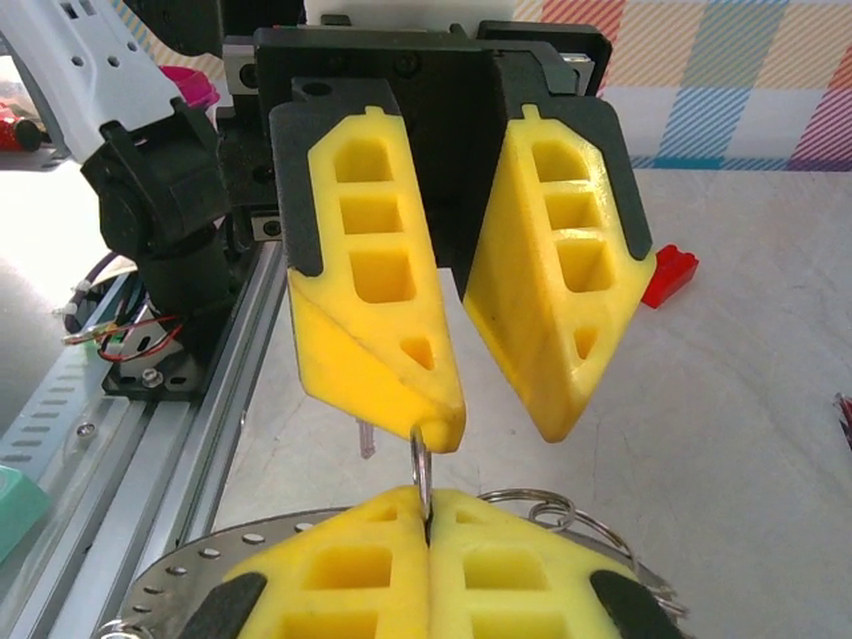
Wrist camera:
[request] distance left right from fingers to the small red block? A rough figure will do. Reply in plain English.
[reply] The lateral shift required before the jaws line up with the small red block is 21 centimeters right.
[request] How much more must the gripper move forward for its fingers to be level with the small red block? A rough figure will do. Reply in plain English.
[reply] Along the tool axis, the small red block sits beyond the tool tip by 35 centimeters.
